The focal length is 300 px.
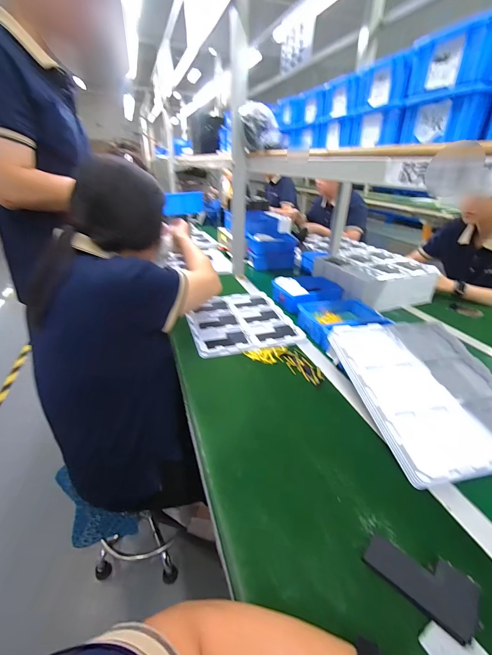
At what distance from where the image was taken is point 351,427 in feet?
1.667

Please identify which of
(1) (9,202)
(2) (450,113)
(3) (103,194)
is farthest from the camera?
(1) (9,202)

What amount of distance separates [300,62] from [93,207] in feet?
5.000

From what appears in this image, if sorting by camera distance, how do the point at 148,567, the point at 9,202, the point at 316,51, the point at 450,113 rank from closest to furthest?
the point at 450,113, the point at 9,202, the point at 148,567, the point at 316,51

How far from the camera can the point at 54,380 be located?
0.572m

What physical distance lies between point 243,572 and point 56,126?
3.235ft

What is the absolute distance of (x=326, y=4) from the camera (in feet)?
4.157

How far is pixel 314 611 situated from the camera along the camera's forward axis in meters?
0.295

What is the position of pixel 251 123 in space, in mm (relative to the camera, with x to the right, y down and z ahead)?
(19, -623, 920)

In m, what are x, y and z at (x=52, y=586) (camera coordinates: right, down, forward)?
(-0.699, 0.941, 1.059)

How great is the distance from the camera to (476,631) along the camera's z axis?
290 mm

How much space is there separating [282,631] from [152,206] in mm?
669

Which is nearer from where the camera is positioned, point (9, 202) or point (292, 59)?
point (9, 202)

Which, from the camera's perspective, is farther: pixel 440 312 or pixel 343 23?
pixel 343 23

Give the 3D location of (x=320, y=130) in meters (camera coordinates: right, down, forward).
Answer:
(0.179, -0.470, 0.713)

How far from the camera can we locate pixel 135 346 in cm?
61.3

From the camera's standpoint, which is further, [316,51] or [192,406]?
[316,51]

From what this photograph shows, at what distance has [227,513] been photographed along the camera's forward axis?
378mm

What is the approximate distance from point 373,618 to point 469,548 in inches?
6.31

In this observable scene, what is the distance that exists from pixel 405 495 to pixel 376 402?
0.470 ft

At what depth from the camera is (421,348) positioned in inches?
24.73

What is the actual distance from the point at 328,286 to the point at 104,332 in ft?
2.444

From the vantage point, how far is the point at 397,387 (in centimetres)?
52.5
